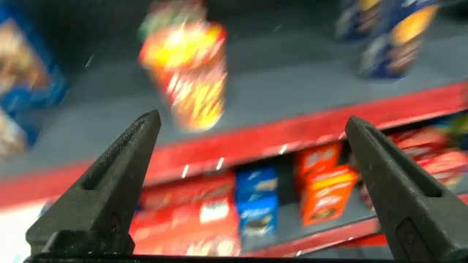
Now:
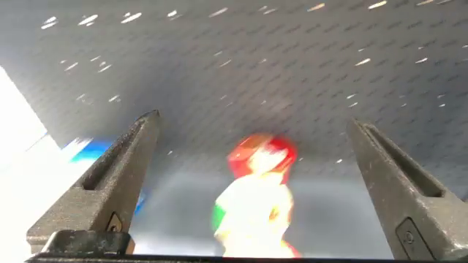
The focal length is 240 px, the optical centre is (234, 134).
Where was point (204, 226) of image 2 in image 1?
[139, 84]
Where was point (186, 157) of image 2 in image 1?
[107, 44]
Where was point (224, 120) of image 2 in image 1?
out of view
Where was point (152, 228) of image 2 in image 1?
[86, 99]
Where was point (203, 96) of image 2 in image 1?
out of view
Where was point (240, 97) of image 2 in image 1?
out of view
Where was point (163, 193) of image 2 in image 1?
[90, 78]
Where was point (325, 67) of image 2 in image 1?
out of view
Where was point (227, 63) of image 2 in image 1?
out of view
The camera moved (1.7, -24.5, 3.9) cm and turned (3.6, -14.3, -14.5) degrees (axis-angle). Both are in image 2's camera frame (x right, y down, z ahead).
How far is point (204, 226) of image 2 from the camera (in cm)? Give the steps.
Match in image 1: (139, 84)
Lens distortion: small
Without the rotation = (139, 84) rotated by (-3.6, 14.3, 14.5) degrees = (216, 88)
Shift in y = 88 - 226 = -138 px
Pixels from centre = 88 - 134 = -46 px
Depth = (focal length × move down - pixels from centre × move ahead) / shift = (240 × (-24.5) - (-46) × 3.9) / (-138) = (-5880 - (-179.4)) / (-138) = -5700.6 / (-138) = 41.3 cm
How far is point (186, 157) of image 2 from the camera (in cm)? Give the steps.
Match in image 1: (107, 44)
Lens distortion: small
Without the rotation = (107, 44) rotated by (-3.6, 14.3, 14.5) degrees = (199, 48)
Shift in y = 48 - 157 = -109 px
Pixels from centre = 48 - 134 = -86 px
Depth = (focal length × move down - pixels from centre × move ahead) / shift = (240 × (-24.5) - (-86) × 3.9) / (-109) = (-5880 - (-335.4)) / (-109) = -5544.6 / (-109) = 50.9 cm
